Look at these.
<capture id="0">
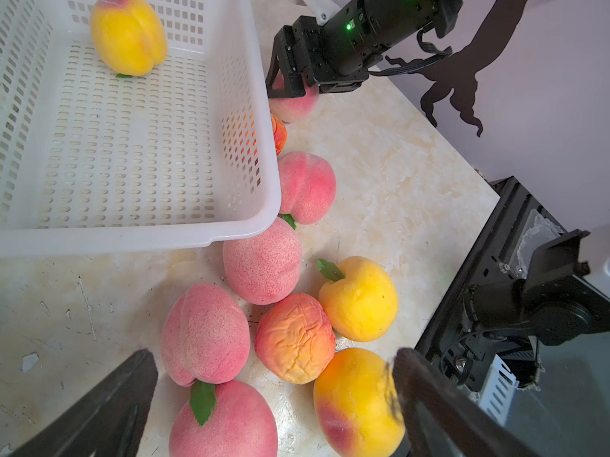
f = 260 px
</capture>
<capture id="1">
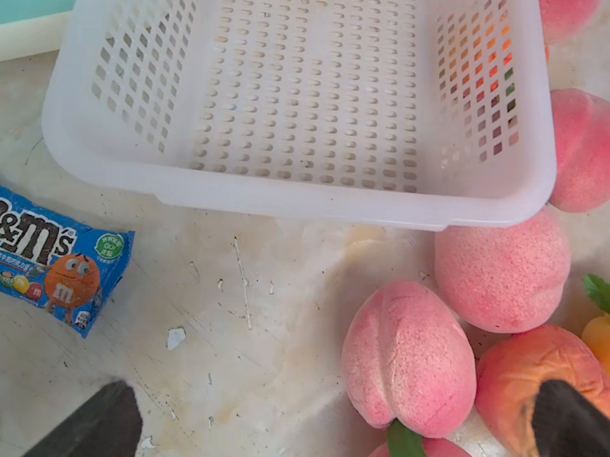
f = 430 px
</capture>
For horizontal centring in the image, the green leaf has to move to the left.
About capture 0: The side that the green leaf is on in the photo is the left.
